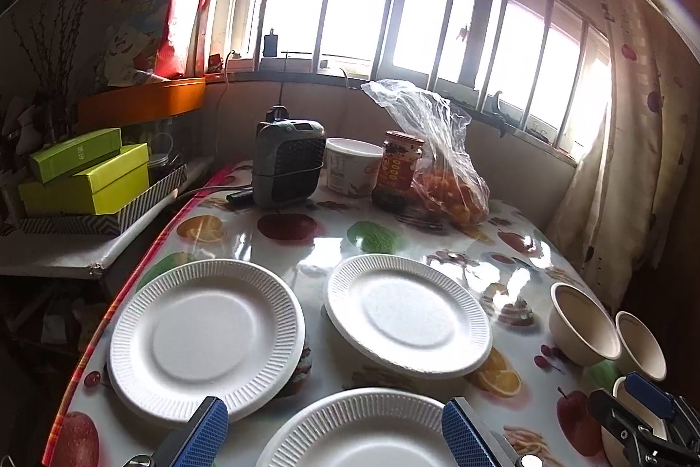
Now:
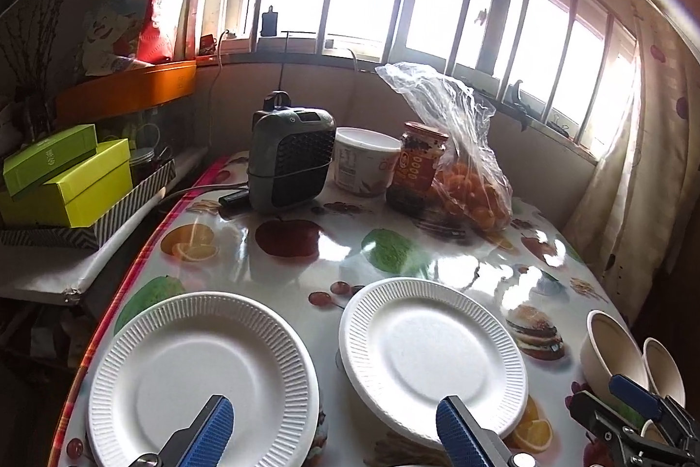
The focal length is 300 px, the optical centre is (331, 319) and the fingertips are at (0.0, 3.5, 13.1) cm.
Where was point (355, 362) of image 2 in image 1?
[335, 308]
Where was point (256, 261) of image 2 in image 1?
[258, 242]
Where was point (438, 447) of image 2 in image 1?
[408, 380]
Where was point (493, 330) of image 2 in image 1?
[460, 295]
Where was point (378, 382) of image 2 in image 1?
[356, 327]
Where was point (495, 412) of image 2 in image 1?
[460, 354]
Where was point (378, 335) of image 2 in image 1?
[357, 293]
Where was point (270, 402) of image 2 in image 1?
[265, 337]
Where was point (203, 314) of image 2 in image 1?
[214, 275]
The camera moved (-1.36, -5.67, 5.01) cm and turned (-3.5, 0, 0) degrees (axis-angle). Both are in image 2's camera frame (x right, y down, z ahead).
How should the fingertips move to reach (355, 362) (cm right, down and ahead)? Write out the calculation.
Match in image 1: (335, 308)
Lens distortion: small
With the camera's turn undone = (335, 308) rotated by (3.5, 0, 0) degrees = (335, 290)
Parallax in y = 290 - 362 = -72 px
Pixels from centre = 290 - 319 = -29 px
Depth = (focal length × move down - pixels from centre × move ahead) / parallax = (300 × (-5.67) - (-29) × 5.01) / (-72) = (-1701 - (-145.29)) / (-72) = -1555.71 / (-72) = 21.6 cm
Right of the camera = (x - centre x) × depth / focal length = (355 - 331) × 21.6 / 300 = 1.7 cm
Down from the camera = (y - centre y) × depth / focal length = (362 - 319) × 21.6 / 300 = 3.1 cm
Offset = (right, down, depth) - fingertips = (1.7, 3.1, 21.6) - (0.0, 3.5, 13.1) = (1.7, -0.4, 8.5) cm
Would closing now pinch that exact spot? no
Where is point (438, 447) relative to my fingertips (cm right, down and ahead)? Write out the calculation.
Match in image 1: (408, 380)
Lens distortion: too large to triangulate
Depth by eye ≈ 17.7 cm
Right of the camera ≈ 7.1 cm
Down from the camera ≈ 8.5 cm
Offset = (right, down, depth) - fingertips = (7.1, 8.5, 17.7) - (0.0, 3.5, 13.1) = (7.1, 5.0, 4.6) cm
Would closing now pinch that exact spot? no
